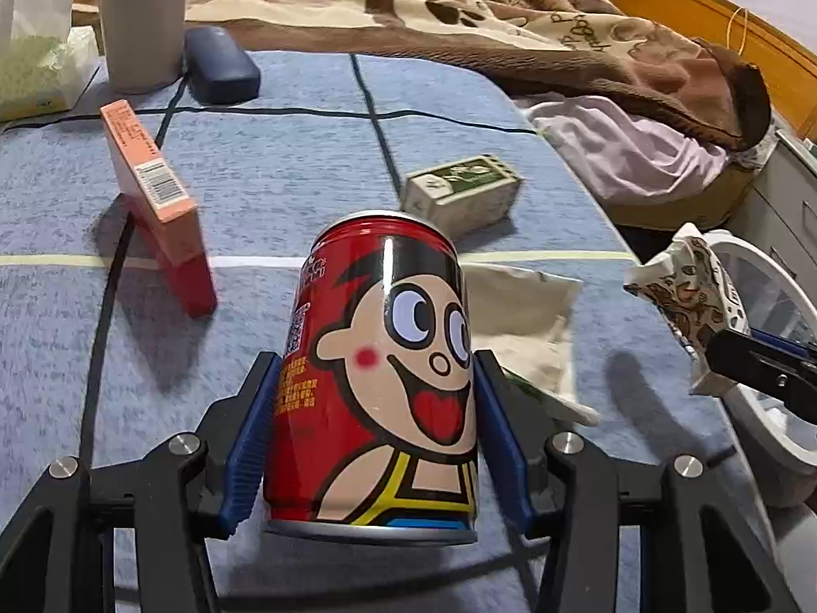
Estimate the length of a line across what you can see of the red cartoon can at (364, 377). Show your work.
Real size: about 4.6 cm
Opposite edges: (280, 377), (470, 377)
Size in the image = 470 - 280 = 190 px
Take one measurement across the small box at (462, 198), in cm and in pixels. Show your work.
Real size: about 4.1 cm
Opposite edges: (453, 163), (471, 230)
Size in the image = sqrt((471 - 453)^2 + (230 - 163)^2) = 69 px
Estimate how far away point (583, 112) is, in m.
0.620
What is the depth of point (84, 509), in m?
0.053
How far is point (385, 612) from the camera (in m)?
0.108
